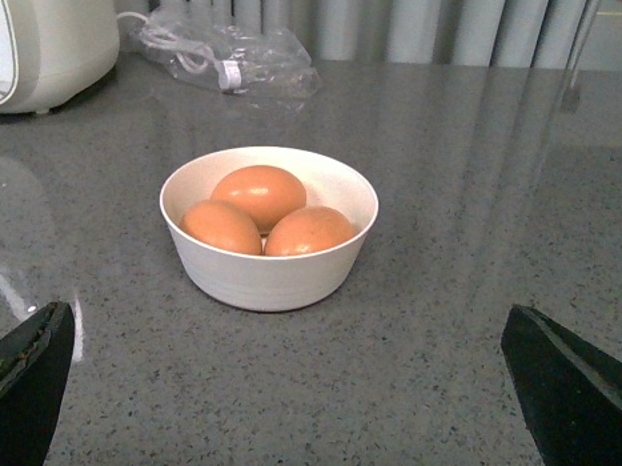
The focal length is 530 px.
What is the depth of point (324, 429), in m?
0.22
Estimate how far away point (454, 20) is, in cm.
67.6
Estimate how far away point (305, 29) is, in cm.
69.9
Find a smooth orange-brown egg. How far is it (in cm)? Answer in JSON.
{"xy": [313, 228], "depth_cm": 26.7}
